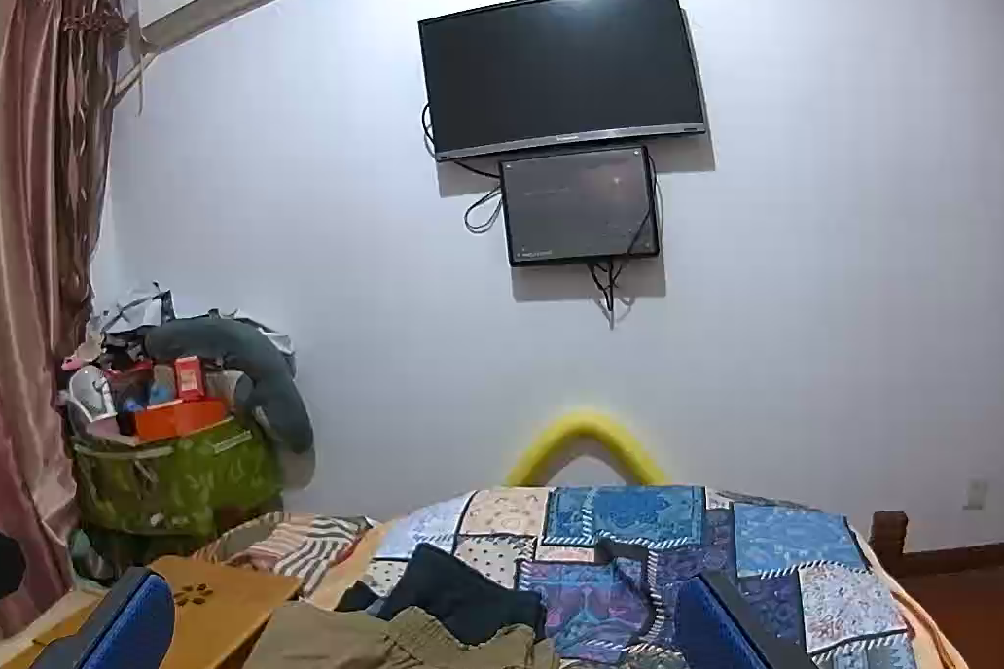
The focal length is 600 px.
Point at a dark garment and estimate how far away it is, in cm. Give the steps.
Location: (441, 584)
Opposite edges: (399, 580), (542, 622)
Span in the image = sqrt((542 - 399)**2 + (622 - 580)**2) = 149 px
True span ~ 17.3 cm
Depth = focal length * true span / span in the image = 600 * 17.3 / 149 = 69.7 cm
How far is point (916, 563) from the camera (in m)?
1.328
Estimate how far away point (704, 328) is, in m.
1.450
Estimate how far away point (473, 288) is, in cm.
165.3
